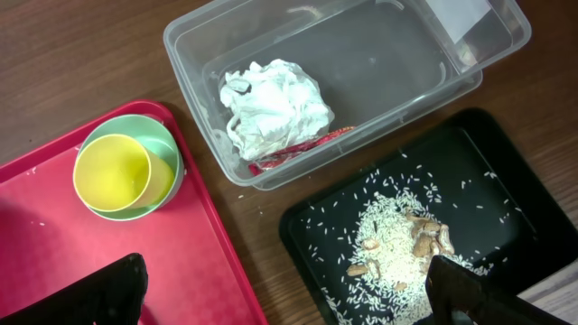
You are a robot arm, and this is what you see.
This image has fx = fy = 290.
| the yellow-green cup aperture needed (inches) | 3 |
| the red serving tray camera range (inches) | 14 |
